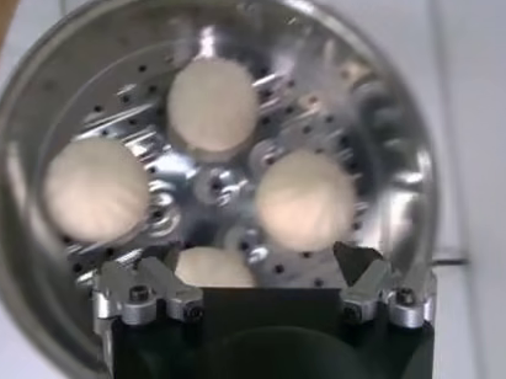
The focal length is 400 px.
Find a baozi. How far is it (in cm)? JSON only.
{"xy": [305, 199], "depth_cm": 28.9}
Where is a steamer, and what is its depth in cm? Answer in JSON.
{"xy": [15, 112], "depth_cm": 27.3}
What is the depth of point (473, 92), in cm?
51.7
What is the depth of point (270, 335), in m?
0.138
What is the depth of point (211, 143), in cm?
33.2
